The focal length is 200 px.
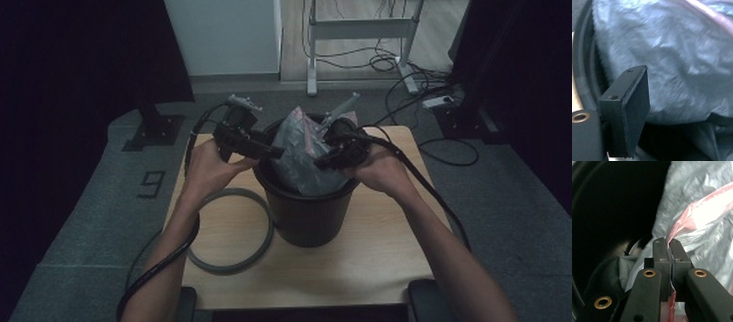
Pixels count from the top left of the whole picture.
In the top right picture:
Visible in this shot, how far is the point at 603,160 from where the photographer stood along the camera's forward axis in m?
0.060

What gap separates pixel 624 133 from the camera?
80 millimetres

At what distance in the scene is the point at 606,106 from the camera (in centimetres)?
7.9

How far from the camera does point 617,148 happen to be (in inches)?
3.22

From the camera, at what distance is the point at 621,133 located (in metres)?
0.080

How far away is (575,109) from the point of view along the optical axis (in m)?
0.427

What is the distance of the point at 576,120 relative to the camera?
79 mm

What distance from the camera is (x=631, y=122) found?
0.277 feet
